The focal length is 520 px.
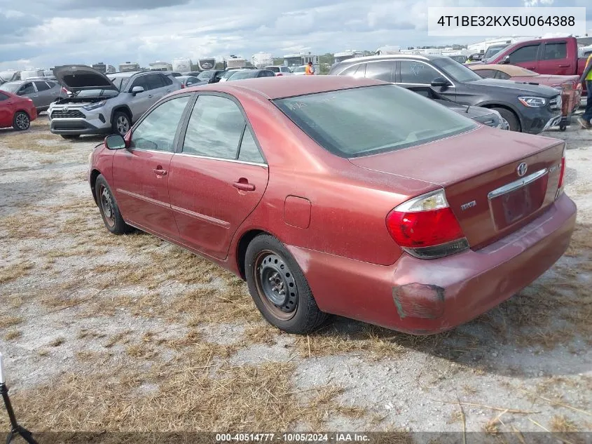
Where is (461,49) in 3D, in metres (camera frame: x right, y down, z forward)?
(13.97, -14.57, 44.16)

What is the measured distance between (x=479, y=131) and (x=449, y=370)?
1.59 m

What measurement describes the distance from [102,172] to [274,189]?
113 inches

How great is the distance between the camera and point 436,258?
2547 millimetres

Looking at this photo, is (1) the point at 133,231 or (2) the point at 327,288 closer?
(2) the point at 327,288

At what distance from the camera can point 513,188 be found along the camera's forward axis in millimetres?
2834

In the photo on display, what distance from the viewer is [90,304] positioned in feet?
13.4

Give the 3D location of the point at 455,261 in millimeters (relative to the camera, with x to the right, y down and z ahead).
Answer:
(779, 191, 2549)

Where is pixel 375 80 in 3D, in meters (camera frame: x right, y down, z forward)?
(0.64, -1.13, 4.18)

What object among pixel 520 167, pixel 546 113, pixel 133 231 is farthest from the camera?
pixel 546 113

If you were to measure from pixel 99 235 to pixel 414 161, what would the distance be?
415 cm

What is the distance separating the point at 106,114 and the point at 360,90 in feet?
35.9

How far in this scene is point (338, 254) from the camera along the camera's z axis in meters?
2.78

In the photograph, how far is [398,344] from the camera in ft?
10.4

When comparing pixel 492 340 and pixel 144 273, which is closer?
pixel 492 340

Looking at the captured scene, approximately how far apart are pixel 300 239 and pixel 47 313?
2.28 meters

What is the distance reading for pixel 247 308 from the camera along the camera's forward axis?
12.5 ft

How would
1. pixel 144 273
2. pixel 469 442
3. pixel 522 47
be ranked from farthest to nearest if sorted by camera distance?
1. pixel 522 47
2. pixel 144 273
3. pixel 469 442

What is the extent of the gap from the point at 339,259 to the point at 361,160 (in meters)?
0.57

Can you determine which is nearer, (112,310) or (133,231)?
(112,310)

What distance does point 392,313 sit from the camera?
2.64 metres

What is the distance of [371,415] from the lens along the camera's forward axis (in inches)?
102

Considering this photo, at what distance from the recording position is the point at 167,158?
13.7ft
